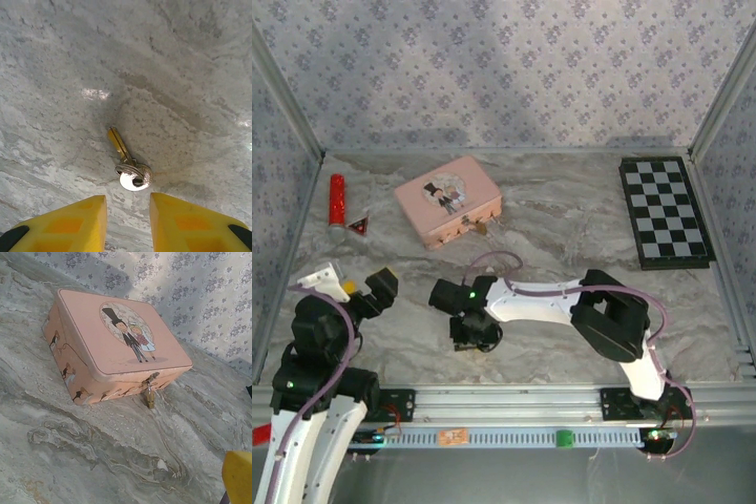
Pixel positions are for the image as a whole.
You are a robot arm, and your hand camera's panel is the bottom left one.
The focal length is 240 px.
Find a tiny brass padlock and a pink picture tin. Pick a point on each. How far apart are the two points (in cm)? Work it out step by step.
Tiny brass padlock: pixel (149, 397), depth ≈ 43.4 cm
Pink picture tin: pixel (114, 346), depth ≈ 37.3 cm
Offset across the image ≈ 11.0 cm
Depth offset = 43.4 − 37.3 = 6.1 cm
Straight-line distance = √(offset across the image² + depth offset²) = √(11.0² + 6.1²) = 12.6 cm
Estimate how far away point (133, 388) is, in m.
0.423
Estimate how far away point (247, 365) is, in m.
0.822
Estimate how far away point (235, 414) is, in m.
0.614
